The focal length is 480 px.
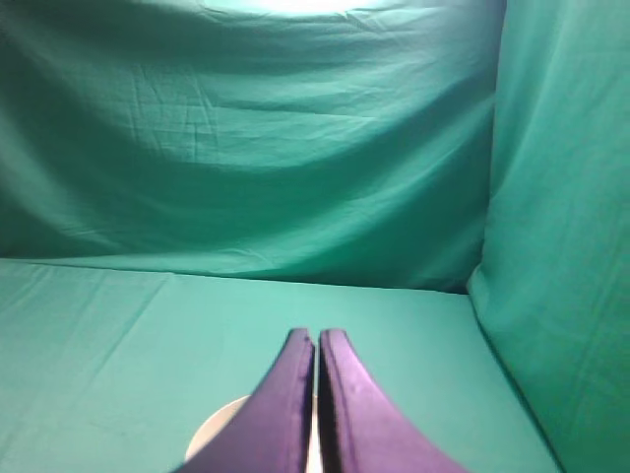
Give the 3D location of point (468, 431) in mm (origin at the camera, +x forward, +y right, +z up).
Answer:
(534, 165, -233)

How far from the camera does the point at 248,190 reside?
2.585ft

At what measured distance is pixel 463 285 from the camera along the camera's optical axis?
0.788 metres

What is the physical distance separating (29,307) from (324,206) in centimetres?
47.6

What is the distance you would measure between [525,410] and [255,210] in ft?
1.568

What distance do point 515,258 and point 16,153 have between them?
0.786 metres

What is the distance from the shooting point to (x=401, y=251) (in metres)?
0.790

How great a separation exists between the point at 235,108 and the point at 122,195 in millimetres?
247

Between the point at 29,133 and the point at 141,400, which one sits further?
the point at 29,133

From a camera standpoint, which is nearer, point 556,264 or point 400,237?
point 556,264

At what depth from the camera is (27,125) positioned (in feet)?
2.590

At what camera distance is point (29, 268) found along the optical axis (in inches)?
33.07

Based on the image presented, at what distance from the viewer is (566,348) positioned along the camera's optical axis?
49.1 centimetres

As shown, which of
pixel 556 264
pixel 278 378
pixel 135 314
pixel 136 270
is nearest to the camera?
pixel 278 378

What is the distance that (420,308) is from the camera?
28.90 inches

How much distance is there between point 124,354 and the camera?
64.3 cm

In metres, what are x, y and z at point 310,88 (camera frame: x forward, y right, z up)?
(0.742, -0.010, 0.200)

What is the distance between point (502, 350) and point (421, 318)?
122 mm

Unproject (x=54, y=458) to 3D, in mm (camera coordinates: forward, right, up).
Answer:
(495, -267, -244)

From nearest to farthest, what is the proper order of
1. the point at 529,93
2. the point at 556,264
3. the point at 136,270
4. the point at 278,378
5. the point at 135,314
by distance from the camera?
the point at 278,378
the point at 556,264
the point at 529,93
the point at 135,314
the point at 136,270

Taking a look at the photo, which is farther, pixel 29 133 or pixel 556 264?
pixel 29 133

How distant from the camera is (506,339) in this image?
2.031 ft

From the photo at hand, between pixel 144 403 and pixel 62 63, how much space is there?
525 mm
